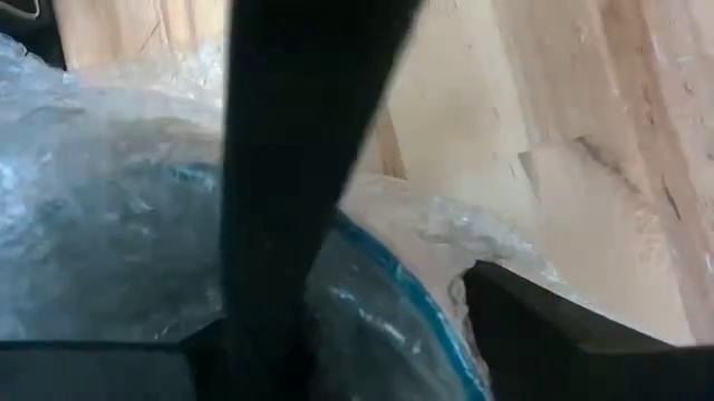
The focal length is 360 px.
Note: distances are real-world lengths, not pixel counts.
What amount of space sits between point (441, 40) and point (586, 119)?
0.060 meters

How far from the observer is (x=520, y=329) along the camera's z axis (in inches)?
2.85

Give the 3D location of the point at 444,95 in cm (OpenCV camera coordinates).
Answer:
(3.2, -4.0, 13.4)

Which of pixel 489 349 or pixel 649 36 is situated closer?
pixel 489 349

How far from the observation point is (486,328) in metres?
0.086

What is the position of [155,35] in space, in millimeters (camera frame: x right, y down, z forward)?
(-79, -66, 140)

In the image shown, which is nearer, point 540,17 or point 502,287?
point 502,287

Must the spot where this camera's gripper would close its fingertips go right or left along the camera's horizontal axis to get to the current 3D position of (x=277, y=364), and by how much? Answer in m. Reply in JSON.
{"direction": "left", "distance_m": 0.023}

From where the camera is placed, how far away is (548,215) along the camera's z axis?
0.132m

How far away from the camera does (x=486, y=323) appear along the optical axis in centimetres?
8.6

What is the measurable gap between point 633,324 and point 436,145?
0.097 m

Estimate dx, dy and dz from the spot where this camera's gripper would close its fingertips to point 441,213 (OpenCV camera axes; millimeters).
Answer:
(20, -14, 24)

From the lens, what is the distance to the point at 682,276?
0.128 meters

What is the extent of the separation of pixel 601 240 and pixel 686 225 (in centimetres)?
2.9

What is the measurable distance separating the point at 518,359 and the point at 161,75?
151 millimetres

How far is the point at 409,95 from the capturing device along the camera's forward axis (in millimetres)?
135

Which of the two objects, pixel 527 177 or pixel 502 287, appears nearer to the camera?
pixel 502 287

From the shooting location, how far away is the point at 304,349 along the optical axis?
0.245 feet

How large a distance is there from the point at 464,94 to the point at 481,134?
0.63 inches

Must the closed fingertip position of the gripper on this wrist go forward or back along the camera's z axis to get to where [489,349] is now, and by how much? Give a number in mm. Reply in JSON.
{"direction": "back", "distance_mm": 24}

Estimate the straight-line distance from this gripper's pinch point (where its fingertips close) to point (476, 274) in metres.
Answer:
0.027

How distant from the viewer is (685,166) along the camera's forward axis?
0.127 meters

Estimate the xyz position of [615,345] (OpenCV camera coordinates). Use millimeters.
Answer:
(40, 22, 56)

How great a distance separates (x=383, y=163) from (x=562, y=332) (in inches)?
3.46

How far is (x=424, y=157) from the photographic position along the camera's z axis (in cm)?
13.5
